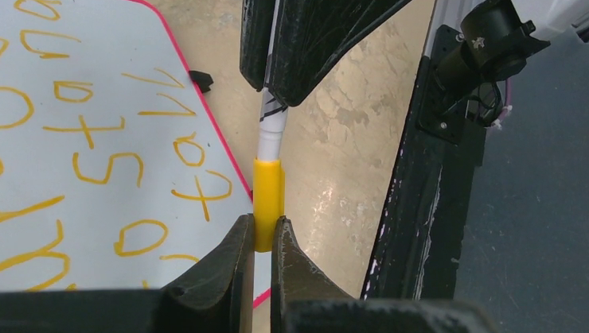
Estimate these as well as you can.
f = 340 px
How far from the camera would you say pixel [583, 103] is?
Pixel [583, 103] lies at roughly 60.0 centimeters from the camera.
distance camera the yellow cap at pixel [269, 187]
The camera depth at the yellow cap at pixel [269, 187] is 13.7 centimeters.
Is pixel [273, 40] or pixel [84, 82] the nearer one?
The nearer to the camera, of pixel [273, 40] and pixel [84, 82], is pixel [273, 40].
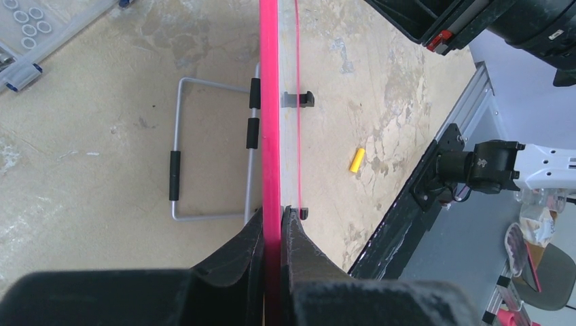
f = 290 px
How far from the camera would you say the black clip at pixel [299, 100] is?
The black clip at pixel [299, 100] lies at roughly 38.8 centimeters from the camera.
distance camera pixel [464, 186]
The camera depth at pixel [464, 186] is 59.9 centimeters.
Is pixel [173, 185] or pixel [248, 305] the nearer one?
The nearer to the camera, of pixel [173, 185] and pixel [248, 305], is pixel [248, 305].
